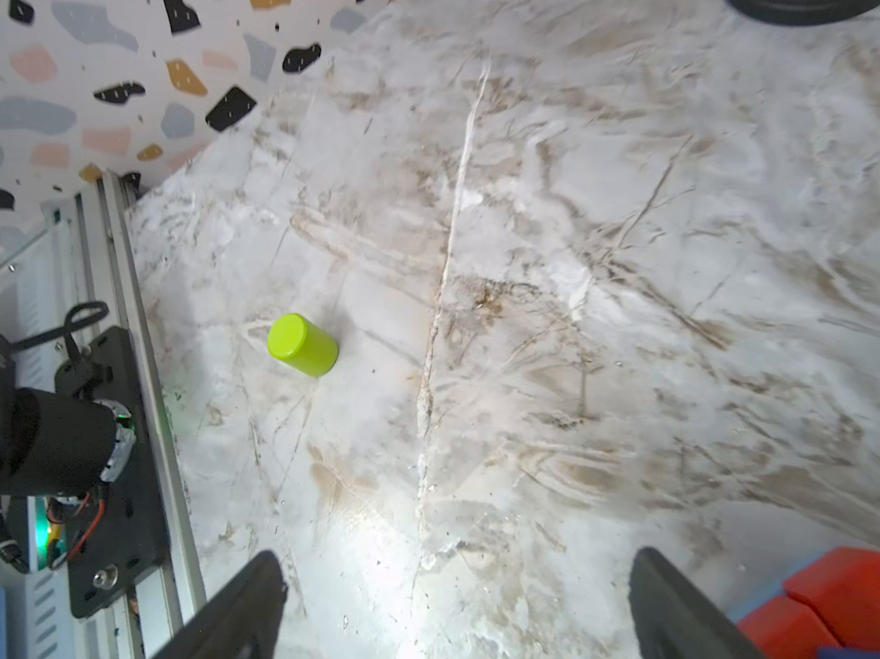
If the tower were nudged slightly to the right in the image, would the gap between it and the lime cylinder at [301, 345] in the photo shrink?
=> no
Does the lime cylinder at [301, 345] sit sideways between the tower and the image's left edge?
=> yes
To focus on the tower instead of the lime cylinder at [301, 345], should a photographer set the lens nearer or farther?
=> nearer
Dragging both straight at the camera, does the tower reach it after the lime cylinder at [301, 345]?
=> no
